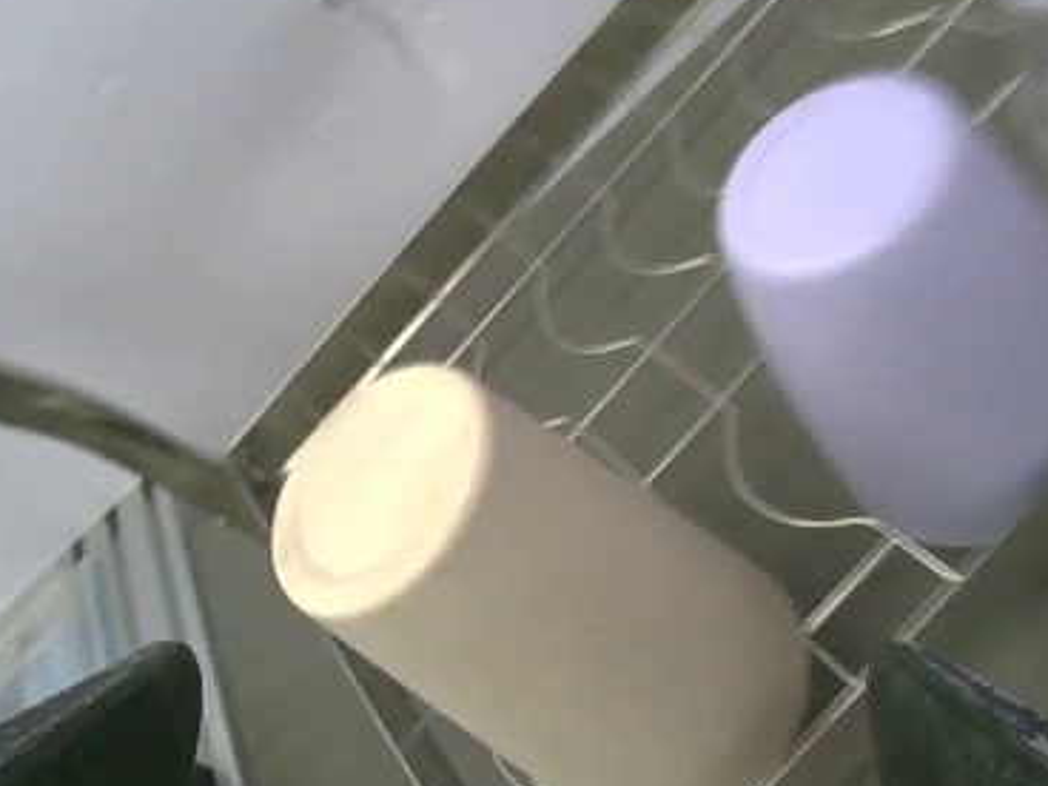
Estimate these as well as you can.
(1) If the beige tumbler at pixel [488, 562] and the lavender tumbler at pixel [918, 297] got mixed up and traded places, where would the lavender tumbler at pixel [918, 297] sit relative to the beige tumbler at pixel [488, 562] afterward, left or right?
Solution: Left
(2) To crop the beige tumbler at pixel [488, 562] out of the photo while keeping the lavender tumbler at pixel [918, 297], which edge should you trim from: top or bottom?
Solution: Bottom
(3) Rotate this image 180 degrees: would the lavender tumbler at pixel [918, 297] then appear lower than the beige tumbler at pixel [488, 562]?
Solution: Yes
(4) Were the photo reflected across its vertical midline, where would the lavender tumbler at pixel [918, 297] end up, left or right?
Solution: Left
